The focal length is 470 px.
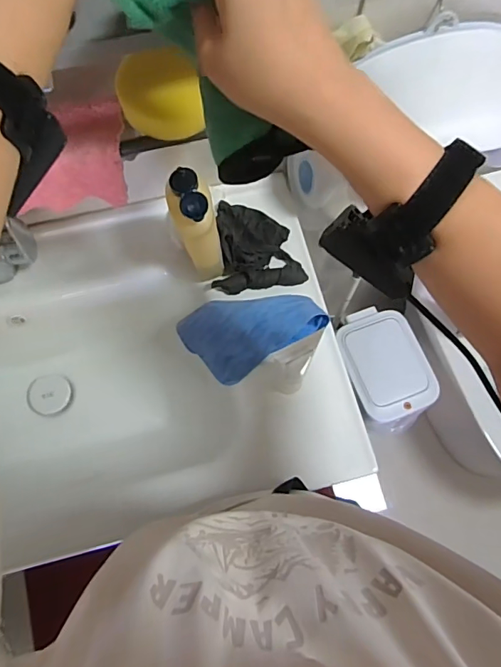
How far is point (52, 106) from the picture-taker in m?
0.464

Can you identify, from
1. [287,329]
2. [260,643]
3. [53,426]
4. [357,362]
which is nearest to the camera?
[260,643]

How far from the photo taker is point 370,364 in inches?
45.37

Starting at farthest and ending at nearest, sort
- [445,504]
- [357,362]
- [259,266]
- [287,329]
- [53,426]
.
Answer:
[445,504], [357,362], [53,426], [259,266], [287,329]

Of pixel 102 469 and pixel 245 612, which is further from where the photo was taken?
pixel 102 469

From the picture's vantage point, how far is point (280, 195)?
767 millimetres

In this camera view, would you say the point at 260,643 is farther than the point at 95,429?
No

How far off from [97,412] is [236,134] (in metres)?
0.626

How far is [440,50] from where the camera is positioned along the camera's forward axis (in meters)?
0.540

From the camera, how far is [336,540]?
31.2 centimetres

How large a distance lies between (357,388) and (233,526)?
868 millimetres

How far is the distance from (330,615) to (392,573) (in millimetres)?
47

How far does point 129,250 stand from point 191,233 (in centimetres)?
20.8

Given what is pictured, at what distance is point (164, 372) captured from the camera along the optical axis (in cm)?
79.6

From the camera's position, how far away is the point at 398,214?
264 mm

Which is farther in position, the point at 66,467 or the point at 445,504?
the point at 445,504

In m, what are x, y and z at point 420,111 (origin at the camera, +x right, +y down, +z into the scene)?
(0.211, -0.276, 0.581)

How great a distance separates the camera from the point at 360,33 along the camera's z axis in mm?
523

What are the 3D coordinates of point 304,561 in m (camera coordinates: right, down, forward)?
(0.033, 0.138, 0.281)

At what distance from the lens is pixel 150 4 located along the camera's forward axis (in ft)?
0.919

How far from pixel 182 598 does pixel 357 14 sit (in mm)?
591

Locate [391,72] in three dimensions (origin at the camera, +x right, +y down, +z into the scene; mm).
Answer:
(169, -315, 562)

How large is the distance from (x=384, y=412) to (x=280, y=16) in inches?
40.30
